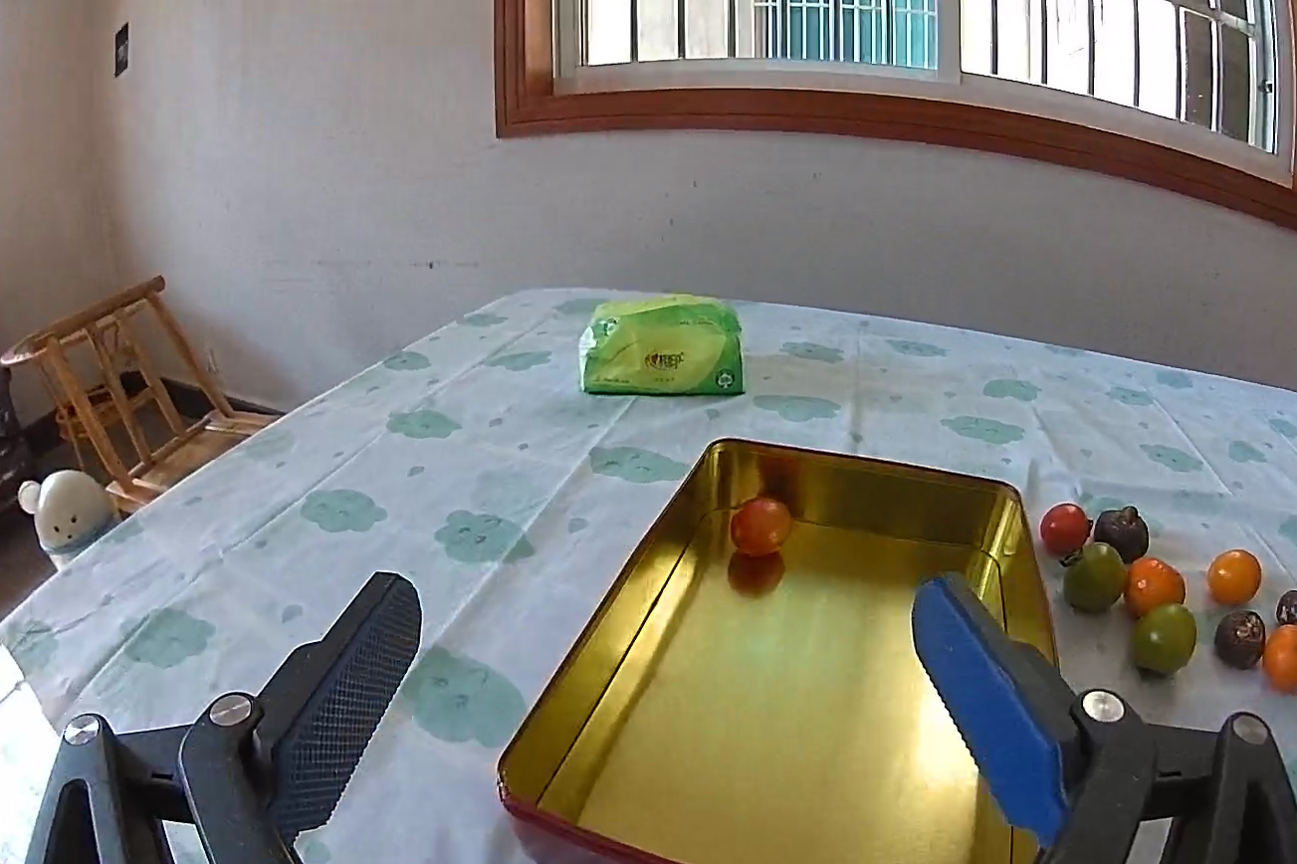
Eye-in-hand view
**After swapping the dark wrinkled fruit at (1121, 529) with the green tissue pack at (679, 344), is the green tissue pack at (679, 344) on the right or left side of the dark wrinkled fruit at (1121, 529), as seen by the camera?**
right

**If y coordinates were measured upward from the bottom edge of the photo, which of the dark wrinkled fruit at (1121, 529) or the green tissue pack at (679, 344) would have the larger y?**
the green tissue pack

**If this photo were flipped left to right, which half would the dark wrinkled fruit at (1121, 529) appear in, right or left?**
left

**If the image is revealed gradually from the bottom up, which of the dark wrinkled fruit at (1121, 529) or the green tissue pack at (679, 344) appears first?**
the dark wrinkled fruit

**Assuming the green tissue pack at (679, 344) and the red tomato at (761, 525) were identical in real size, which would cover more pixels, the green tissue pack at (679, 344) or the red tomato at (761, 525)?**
the red tomato

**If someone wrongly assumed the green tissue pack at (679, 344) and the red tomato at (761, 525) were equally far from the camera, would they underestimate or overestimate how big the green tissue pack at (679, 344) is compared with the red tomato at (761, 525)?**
underestimate

